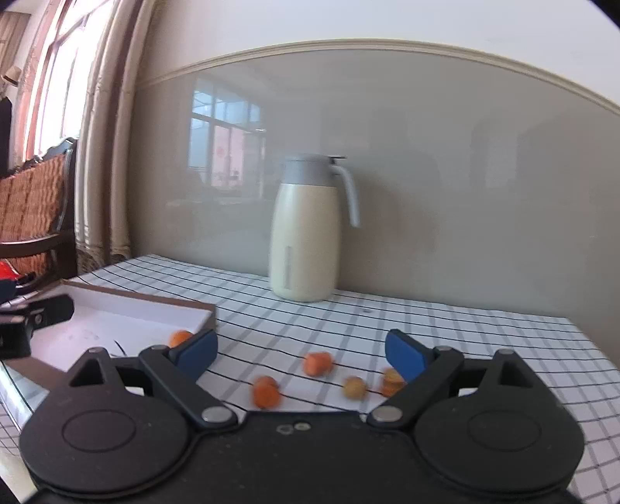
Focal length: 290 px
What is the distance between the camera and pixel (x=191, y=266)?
It's about 0.699 m away.
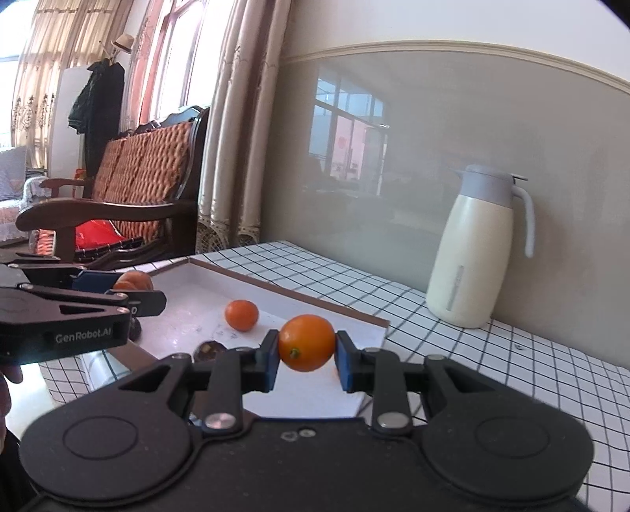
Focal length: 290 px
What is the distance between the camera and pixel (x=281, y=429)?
It's about 0.055 m away.
